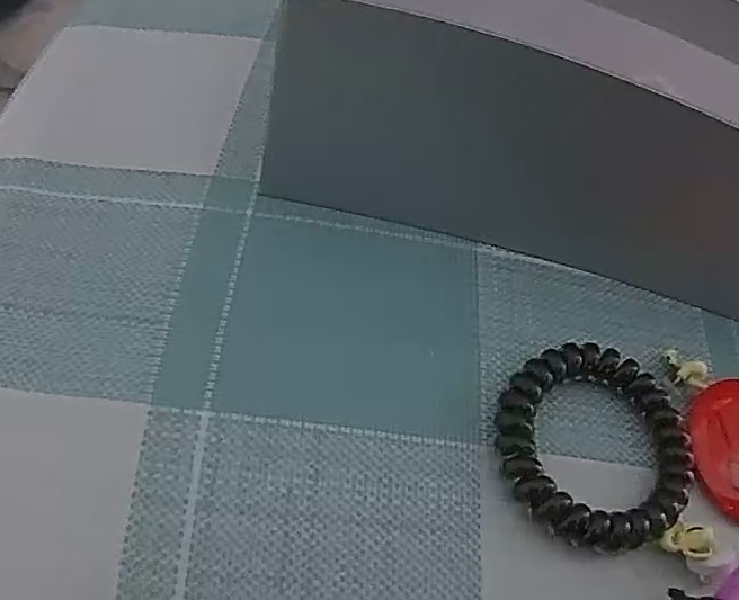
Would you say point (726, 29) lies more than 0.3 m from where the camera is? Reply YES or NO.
NO.
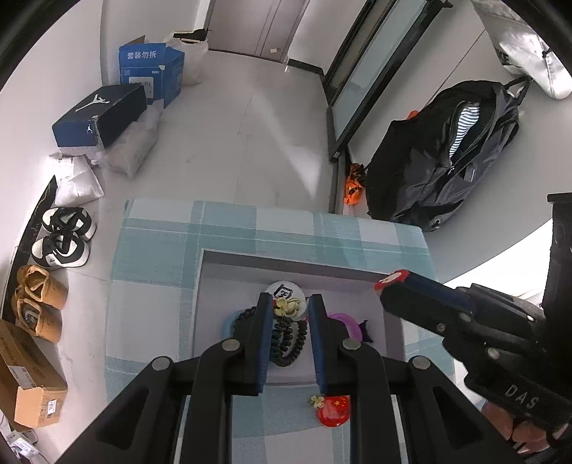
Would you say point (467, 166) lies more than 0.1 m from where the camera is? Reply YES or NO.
YES.
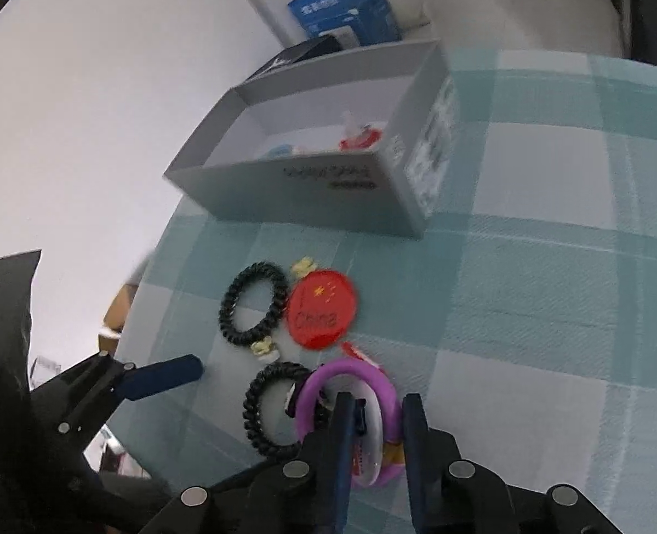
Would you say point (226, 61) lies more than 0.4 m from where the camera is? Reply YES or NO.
YES.
